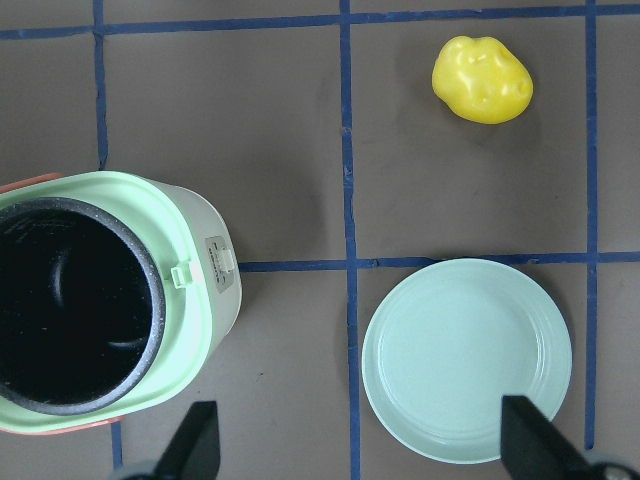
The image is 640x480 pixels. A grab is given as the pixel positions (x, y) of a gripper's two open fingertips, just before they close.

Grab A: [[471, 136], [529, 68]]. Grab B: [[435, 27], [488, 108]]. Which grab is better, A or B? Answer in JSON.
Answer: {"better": "A", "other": "finger_hits_object"}

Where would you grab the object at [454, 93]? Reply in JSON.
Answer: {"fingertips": [[425, 99], [498, 36]]}

